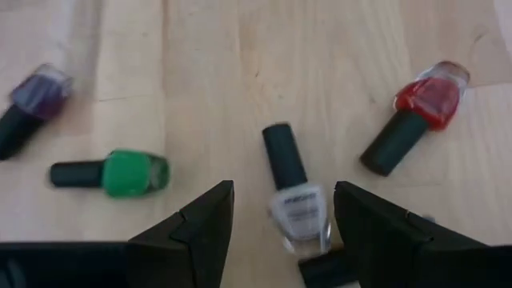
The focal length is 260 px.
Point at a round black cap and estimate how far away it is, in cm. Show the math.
Location: (289, 172)
Edges: (275, 124), (292, 186)
Size in pixels = √((292 − 275)² + (186 − 124)²) = 64 px
Actual size ≈ 3.1 cm
Depth = focal length × actual size / size in pixels = 260 × 3.1 / 64 = 12.6 cm
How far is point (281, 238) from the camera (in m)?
0.125
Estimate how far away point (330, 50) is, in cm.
14.5
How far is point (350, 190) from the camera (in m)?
0.092
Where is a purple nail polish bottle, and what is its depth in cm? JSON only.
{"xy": [40, 95], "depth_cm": 14.7}
